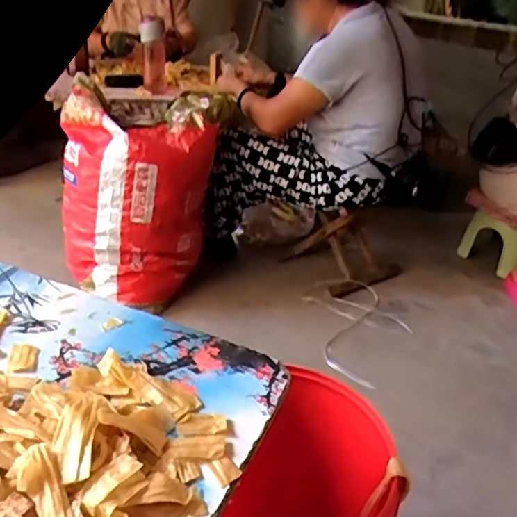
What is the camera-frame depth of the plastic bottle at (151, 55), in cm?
150.5
